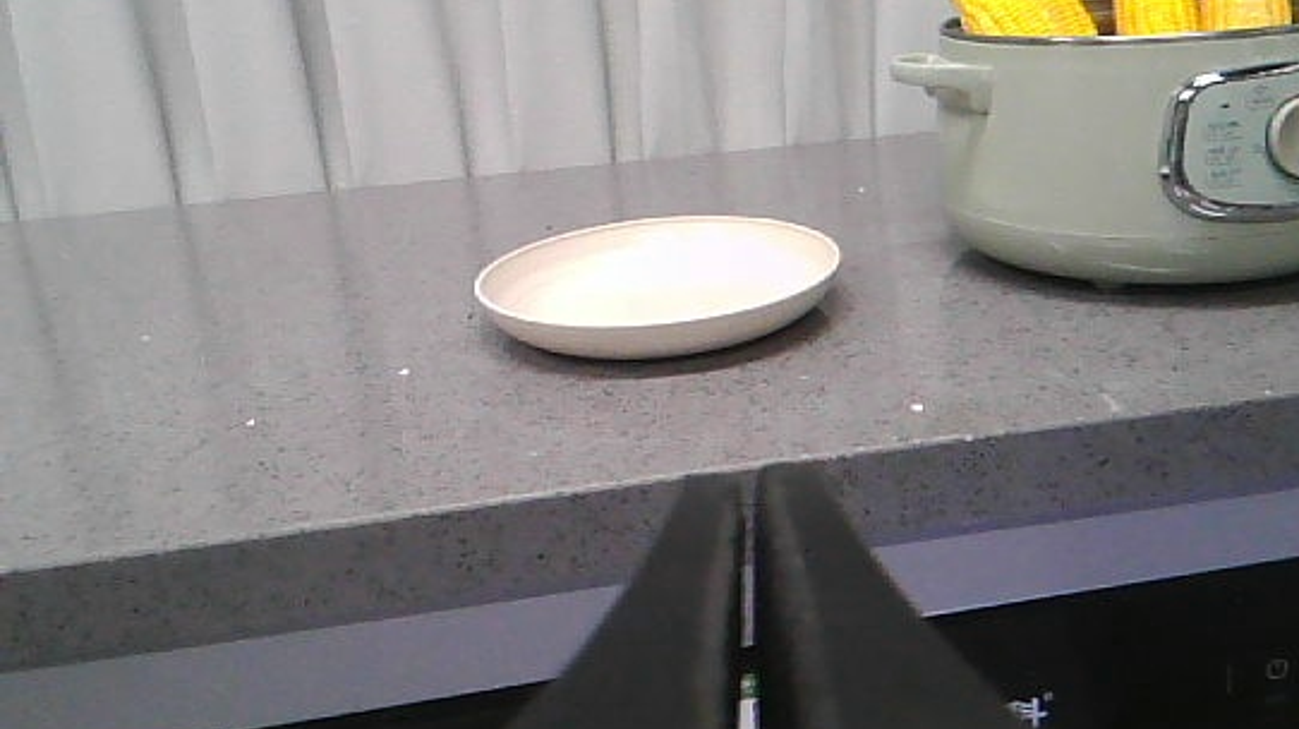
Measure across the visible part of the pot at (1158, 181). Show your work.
Real size ≈ 12.1 cm
Edge pixels: (1147, 37), (1167, 281)
Size in pixels = √((1167 - 1147)² + (281 - 37)²) = 245 px
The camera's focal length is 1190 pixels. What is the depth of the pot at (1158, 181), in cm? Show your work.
Distance = focal length · real size / size in pixels = 1190 · 12.1 / 245 = 58.8 cm
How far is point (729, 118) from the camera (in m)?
1.09
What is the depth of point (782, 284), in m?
0.65
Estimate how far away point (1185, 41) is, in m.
0.56
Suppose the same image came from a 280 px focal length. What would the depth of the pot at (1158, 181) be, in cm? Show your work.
Distance = focal length · real size / size in pixels = 280 · 12.1 / 245 = 13.8 cm
